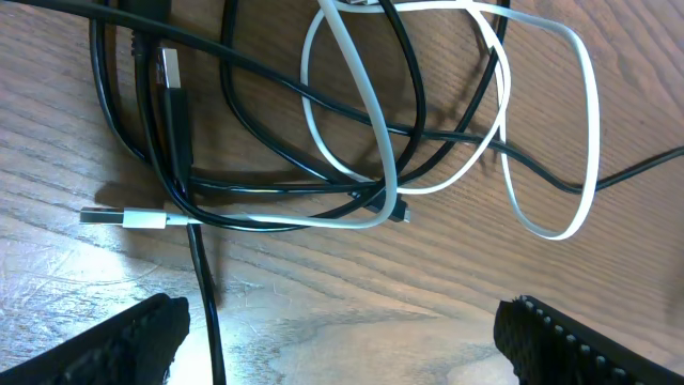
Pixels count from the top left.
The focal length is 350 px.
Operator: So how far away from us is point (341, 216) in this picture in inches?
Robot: approximately 6.5 in
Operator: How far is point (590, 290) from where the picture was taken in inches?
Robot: approximately 10.0 in
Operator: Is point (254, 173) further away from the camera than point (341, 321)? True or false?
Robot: false
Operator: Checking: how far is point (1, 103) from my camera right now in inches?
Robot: approximately 4.4 in
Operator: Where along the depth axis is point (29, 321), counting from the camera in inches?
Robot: approximately 5.0 in
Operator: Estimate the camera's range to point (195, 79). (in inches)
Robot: approximately 5.2 in
